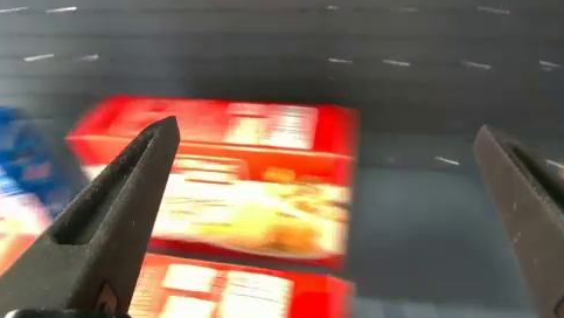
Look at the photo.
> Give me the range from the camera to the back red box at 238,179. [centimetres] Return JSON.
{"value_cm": 29.7}
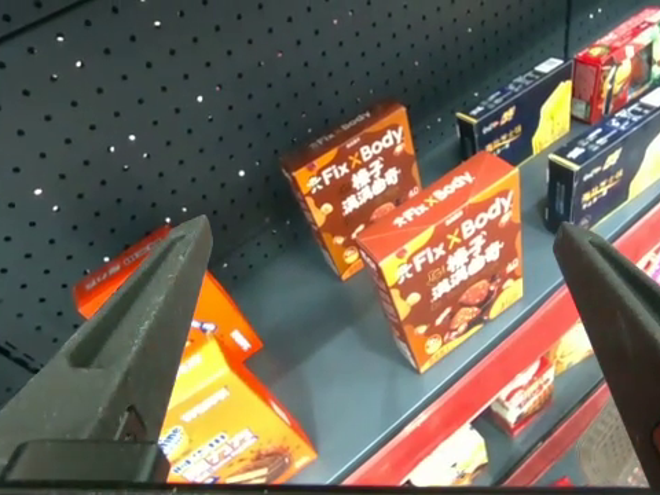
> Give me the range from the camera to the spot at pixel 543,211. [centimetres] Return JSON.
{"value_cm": 54.3}
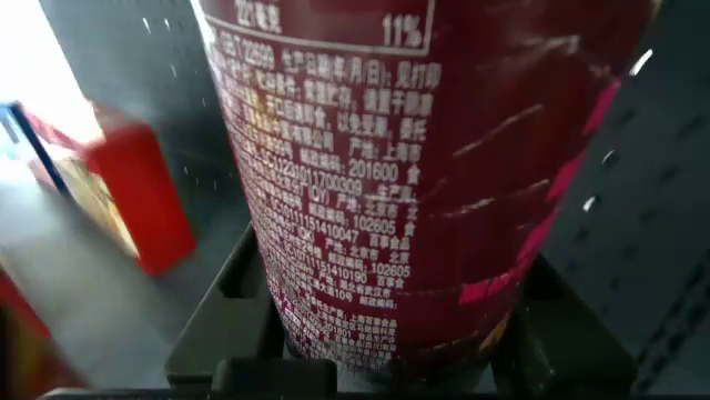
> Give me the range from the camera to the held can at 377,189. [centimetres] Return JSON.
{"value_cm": 5.0}
